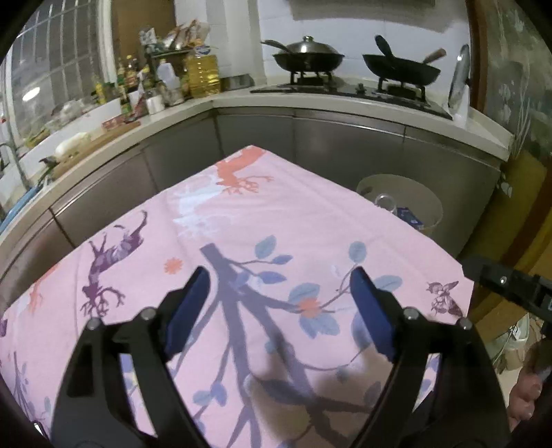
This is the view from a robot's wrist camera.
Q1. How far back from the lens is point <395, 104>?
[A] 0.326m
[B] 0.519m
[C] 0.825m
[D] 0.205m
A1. [B] 0.519m

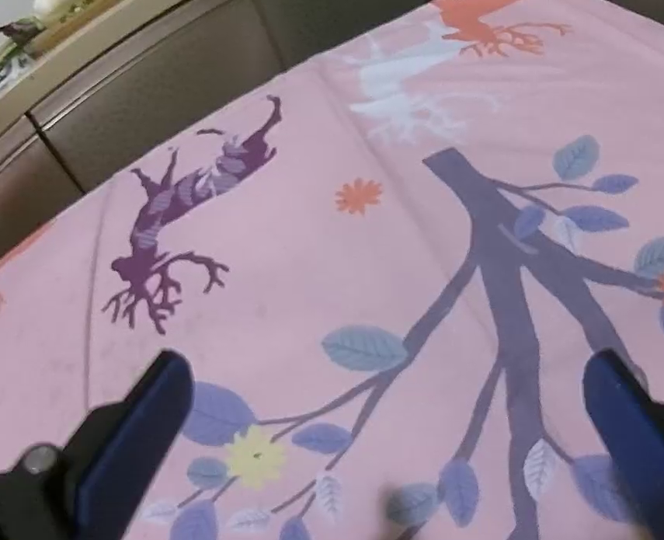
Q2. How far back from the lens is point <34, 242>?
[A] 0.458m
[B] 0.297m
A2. [A] 0.458m

